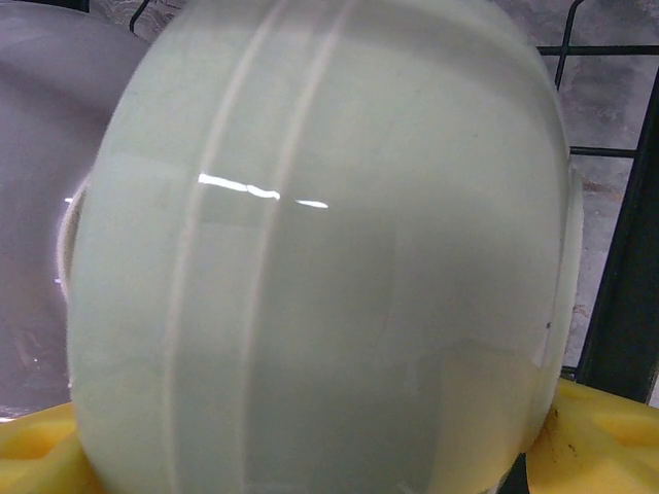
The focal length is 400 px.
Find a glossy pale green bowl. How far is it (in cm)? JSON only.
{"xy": [331, 232], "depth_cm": 5.5}
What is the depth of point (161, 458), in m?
0.060
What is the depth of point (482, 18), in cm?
6.5
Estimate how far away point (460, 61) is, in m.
0.061
